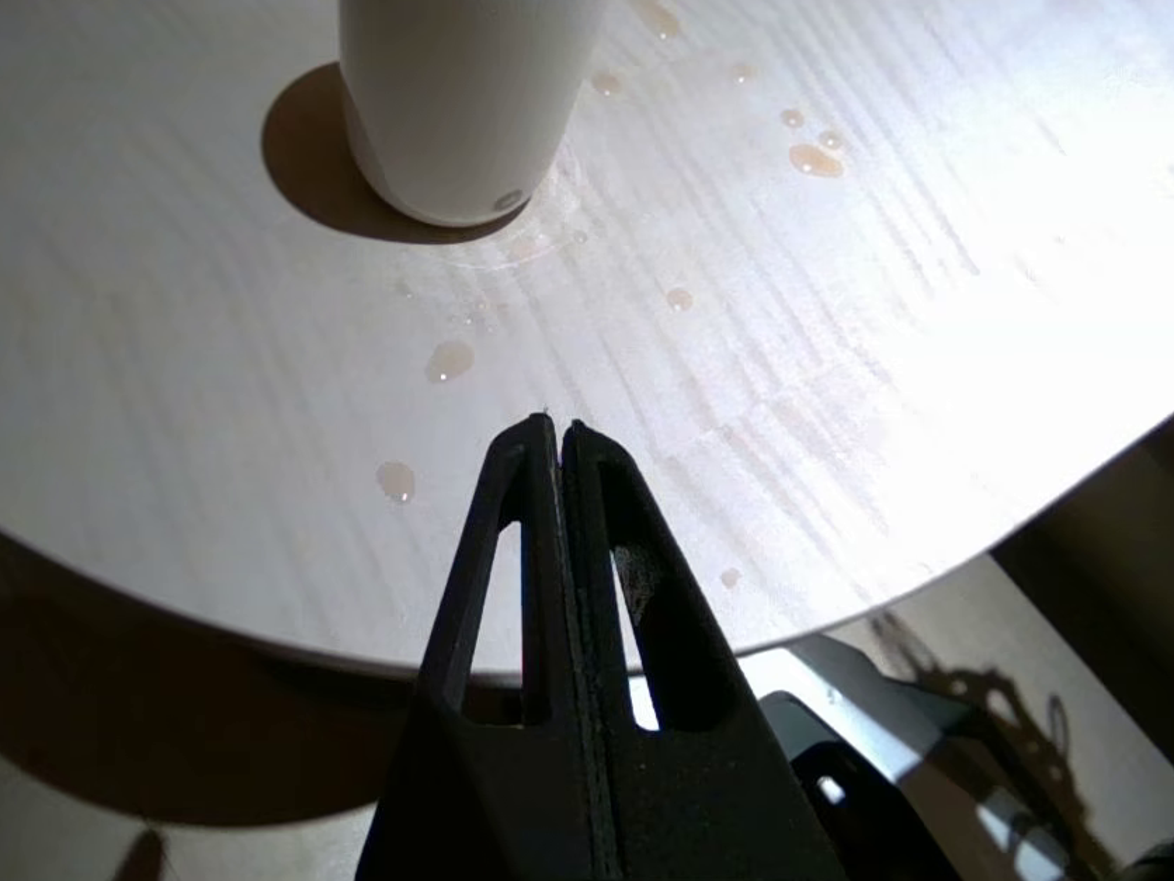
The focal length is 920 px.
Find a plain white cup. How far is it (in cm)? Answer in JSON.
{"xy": [465, 48], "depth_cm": 24.4}
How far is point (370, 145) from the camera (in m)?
0.289
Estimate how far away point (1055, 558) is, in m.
1.138
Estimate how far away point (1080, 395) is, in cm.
31.3
